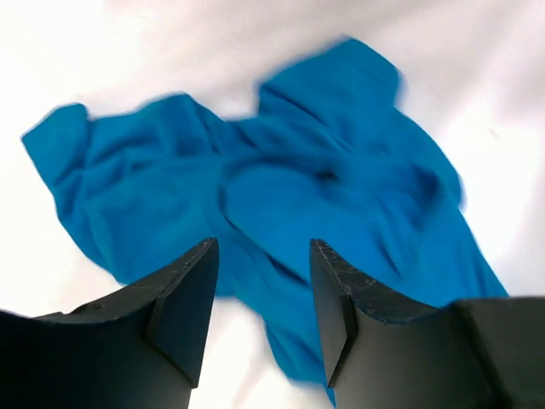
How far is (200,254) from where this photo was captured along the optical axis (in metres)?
0.12

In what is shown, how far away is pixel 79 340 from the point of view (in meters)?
0.05

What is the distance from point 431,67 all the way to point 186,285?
272mm

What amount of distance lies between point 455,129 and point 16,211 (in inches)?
15.75

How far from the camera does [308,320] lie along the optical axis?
259 millimetres

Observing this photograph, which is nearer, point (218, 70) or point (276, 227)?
point (276, 227)

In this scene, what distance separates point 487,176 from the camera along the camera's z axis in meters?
0.27

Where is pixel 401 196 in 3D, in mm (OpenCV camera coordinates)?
(95, -10, 249)

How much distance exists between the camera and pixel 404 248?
0.25m

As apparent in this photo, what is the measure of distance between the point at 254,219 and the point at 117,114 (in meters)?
0.17

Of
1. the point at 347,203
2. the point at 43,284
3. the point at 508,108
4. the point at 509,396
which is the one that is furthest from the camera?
the point at 43,284

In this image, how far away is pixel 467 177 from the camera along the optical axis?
10.53 inches

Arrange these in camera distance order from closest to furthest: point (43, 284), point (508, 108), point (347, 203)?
point (347, 203), point (508, 108), point (43, 284)

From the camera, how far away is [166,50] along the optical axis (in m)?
0.30

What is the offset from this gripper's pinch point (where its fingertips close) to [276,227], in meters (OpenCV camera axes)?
(0.007, -0.003, 0.098)

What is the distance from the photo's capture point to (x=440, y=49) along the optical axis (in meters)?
0.27

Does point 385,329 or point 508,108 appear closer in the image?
point 385,329

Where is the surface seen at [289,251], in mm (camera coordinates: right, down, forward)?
(11, 31, 245)

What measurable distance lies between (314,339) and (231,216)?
0.12 m

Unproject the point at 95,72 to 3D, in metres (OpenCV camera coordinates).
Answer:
(-0.167, -0.127, 0.307)

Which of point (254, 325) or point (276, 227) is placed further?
point (254, 325)

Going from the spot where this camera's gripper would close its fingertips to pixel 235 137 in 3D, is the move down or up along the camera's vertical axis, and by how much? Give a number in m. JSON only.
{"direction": "up", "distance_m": 0.073}

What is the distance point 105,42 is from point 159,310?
319mm

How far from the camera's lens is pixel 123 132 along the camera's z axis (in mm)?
271

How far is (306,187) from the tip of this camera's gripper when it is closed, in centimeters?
11.0

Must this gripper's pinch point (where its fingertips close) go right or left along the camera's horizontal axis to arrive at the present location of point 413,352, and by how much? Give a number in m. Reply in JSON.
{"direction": "right", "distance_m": 0.025}

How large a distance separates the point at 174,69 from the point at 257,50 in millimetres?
77
